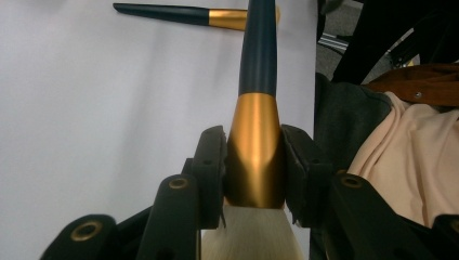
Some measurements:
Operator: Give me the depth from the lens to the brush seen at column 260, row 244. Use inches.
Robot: 2.7
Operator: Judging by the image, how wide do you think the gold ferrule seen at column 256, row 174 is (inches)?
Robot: 0.7
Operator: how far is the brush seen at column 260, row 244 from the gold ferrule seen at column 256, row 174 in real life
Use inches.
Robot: 0.8
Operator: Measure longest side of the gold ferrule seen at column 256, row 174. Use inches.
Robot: 1.5
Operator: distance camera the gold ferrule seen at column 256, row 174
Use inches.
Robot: 3.0
